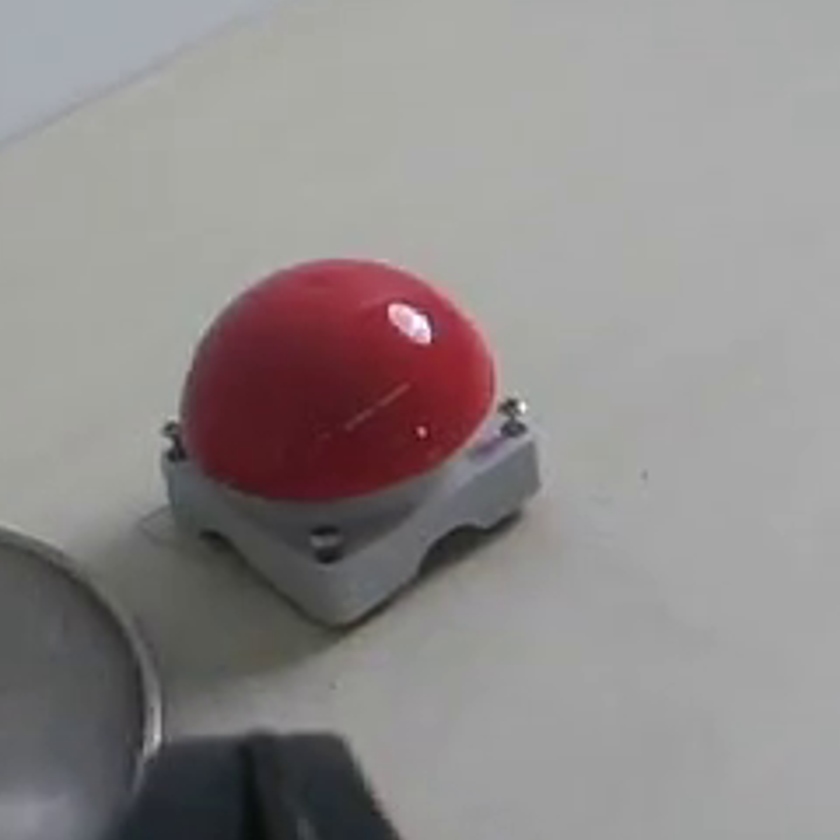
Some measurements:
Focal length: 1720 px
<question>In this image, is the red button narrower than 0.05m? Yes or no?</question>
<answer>no</answer>
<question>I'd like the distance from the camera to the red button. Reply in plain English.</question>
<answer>I'd estimate 0.459m.</answer>
